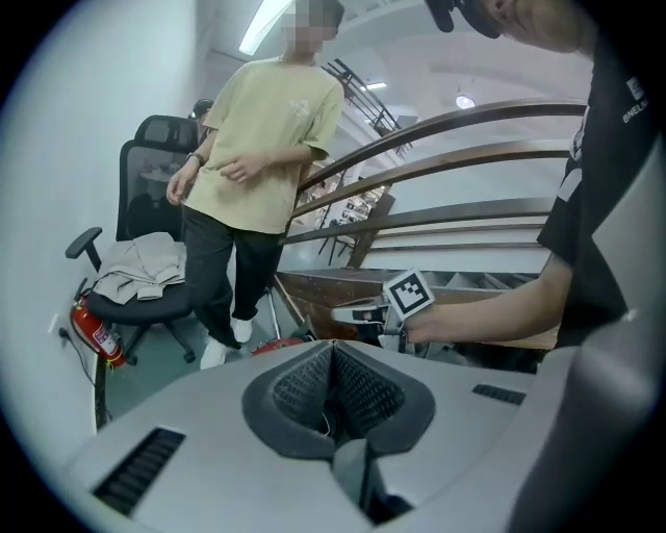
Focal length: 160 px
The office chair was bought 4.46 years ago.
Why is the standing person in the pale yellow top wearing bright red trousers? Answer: The trousers are black, not red.
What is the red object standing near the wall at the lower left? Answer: A fire extinguisher
So how far away from us is the point at <276, 343> in this picture in inches? Round it. Digits only. Answer: 23
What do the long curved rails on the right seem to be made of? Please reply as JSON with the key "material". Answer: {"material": "wood"}
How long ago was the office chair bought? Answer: 4.46 years ago
